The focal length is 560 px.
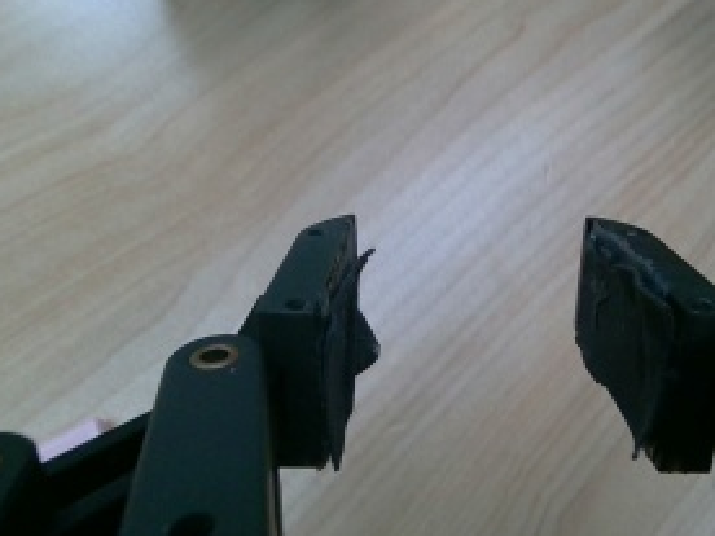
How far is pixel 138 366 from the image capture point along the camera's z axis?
161 millimetres

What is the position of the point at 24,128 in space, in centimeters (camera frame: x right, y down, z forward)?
(-10.8, -4.6, 19.2)

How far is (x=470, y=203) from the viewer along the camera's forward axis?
18.1 cm

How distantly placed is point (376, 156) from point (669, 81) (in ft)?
0.391

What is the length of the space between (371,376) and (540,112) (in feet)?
0.368

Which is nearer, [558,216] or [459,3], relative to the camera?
[558,216]

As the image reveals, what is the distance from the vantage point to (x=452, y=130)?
192 mm

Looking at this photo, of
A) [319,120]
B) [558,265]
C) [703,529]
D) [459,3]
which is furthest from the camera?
[459,3]

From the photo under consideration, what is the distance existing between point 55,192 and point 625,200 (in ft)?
0.604

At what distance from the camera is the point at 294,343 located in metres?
0.075

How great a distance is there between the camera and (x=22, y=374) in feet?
0.527

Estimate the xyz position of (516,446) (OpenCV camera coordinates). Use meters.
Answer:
(0.044, 0.049, 0.151)

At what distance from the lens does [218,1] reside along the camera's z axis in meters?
0.215

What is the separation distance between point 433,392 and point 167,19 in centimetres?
16.5

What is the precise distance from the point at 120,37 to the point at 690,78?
21.4cm

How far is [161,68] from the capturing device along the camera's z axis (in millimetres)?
202

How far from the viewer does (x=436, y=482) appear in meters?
0.148

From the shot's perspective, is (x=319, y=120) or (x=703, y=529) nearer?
(x=703, y=529)

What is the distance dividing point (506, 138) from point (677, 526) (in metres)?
0.128

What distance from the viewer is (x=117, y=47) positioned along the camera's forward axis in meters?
0.205

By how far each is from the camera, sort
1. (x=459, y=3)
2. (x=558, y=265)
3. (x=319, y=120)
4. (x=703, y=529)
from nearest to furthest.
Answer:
(x=703, y=529), (x=558, y=265), (x=319, y=120), (x=459, y=3)

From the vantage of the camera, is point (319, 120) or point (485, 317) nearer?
point (485, 317)

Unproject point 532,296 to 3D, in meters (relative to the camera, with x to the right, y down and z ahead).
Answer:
(0.054, 0.009, 0.168)
